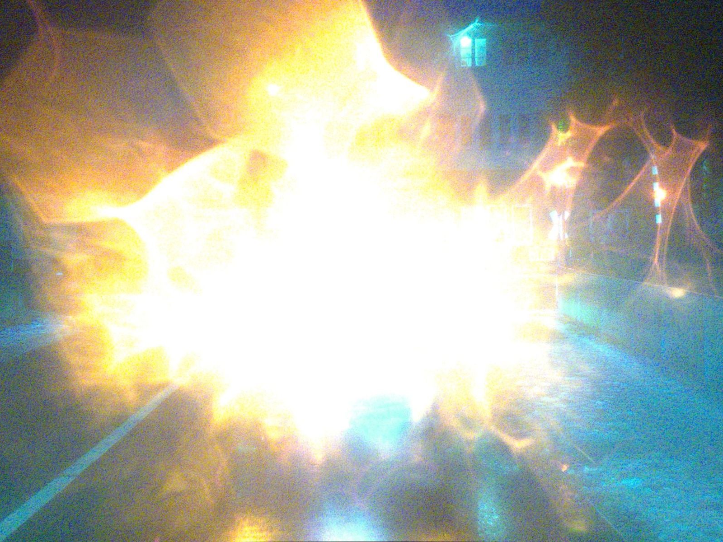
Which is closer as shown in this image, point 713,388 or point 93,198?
point 713,388

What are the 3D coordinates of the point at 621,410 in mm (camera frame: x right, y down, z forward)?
(2228, 1190, 13253)

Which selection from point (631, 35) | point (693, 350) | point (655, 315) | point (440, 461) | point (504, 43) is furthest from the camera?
point (504, 43)

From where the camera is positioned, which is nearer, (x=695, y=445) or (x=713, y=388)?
(x=695, y=445)

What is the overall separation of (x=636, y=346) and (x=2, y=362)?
847cm

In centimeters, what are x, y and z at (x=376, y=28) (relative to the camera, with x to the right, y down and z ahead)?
(59, -958, 6157)

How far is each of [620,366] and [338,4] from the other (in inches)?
1874

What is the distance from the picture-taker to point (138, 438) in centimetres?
1227

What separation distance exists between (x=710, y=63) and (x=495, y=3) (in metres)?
35.7

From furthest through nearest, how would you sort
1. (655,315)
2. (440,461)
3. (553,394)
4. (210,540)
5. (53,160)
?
(53,160)
(655,315)
(553,394)
(440,461)
(210,540)

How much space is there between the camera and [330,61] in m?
61.9

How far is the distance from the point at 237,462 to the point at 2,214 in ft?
218

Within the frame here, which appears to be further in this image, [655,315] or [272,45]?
[272,45]

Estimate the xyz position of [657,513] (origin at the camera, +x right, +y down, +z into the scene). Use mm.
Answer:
(1660, 1350, 8678)

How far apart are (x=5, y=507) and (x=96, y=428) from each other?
3689 mm

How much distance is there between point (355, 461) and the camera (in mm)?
10546

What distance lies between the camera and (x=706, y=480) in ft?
31.1

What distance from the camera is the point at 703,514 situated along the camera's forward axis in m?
8.55

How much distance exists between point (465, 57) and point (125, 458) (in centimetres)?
5101

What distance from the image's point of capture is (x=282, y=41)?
205 feet

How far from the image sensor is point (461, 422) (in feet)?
34.7

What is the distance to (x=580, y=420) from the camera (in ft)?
41.6

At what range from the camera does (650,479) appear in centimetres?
963
